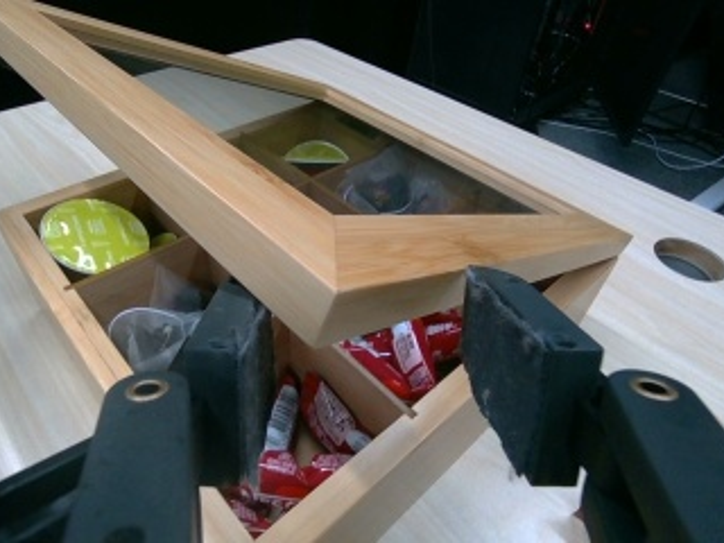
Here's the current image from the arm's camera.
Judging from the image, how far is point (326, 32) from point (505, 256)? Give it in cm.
I get 167.2 cm.
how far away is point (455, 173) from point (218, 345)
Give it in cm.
I get 25.6 cm.
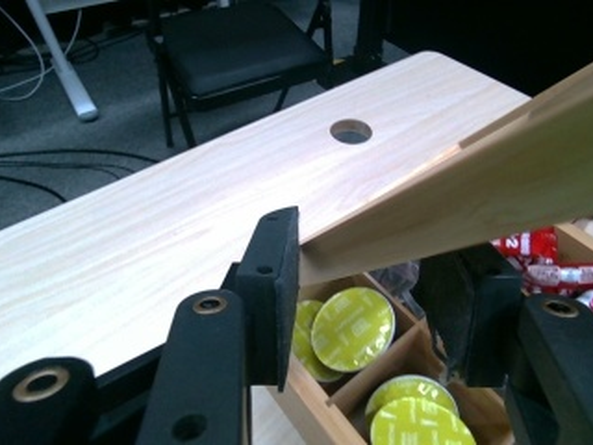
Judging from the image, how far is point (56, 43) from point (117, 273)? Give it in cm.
I get 171.5 cm.
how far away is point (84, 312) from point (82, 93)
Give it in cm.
I get 158.0 cm.
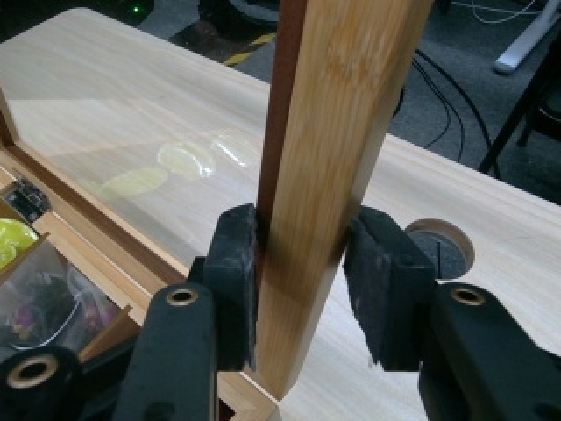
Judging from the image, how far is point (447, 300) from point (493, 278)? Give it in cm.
I get 22.0 cm.
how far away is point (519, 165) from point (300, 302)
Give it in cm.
I get 125.0 cm.
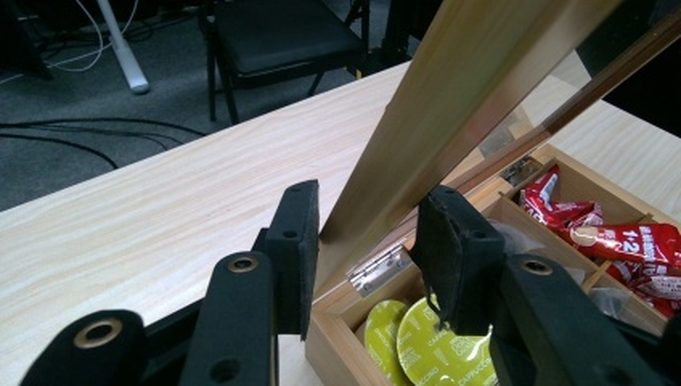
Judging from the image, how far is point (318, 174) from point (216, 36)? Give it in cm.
I get 67.9 cm.
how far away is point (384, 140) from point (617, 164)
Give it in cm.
I get 41.9 cm.
